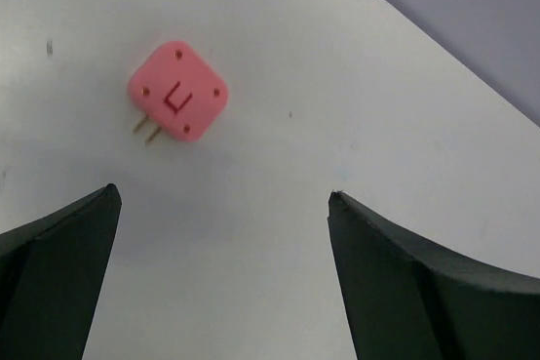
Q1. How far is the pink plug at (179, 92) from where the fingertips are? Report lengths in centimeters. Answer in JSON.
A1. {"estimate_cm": 14}

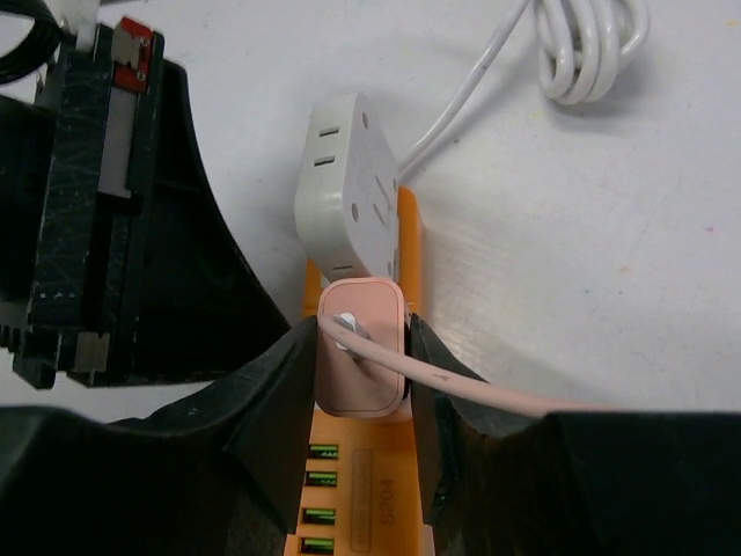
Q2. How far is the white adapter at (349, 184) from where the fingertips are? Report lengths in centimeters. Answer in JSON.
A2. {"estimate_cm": 5}

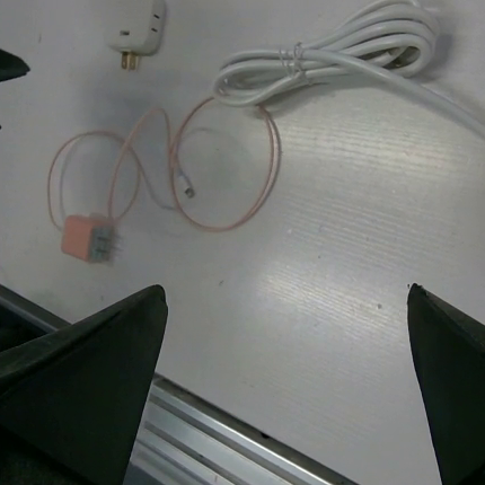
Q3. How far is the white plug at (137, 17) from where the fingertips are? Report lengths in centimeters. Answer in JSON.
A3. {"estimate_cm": 39}

